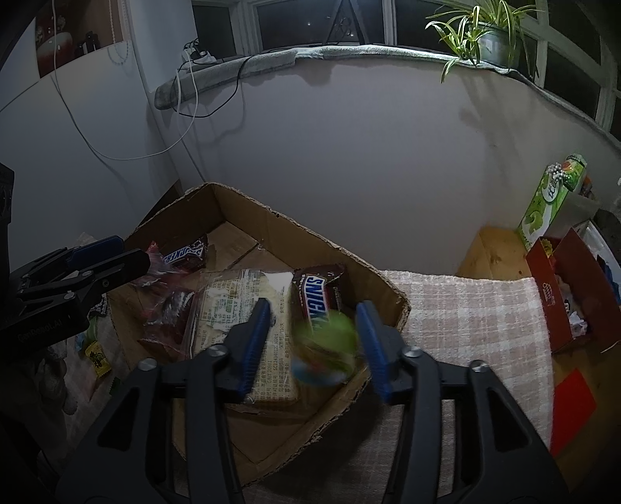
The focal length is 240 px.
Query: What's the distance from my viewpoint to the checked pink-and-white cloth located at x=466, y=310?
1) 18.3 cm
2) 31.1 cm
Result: 1
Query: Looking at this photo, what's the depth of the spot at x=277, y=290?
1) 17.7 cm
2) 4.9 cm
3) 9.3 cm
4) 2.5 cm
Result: 1
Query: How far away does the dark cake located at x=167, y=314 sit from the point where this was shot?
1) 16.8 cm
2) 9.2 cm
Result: 1
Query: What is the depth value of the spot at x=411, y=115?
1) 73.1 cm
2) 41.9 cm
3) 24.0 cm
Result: 2
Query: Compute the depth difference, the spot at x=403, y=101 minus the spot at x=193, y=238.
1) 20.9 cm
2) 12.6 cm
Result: 2
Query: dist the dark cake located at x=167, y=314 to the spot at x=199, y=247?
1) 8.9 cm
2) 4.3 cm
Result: 1
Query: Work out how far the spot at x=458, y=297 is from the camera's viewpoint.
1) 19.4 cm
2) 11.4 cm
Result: 1
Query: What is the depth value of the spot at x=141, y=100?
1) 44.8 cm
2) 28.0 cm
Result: 1
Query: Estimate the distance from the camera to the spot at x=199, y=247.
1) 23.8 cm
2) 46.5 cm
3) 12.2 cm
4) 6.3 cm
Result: 1
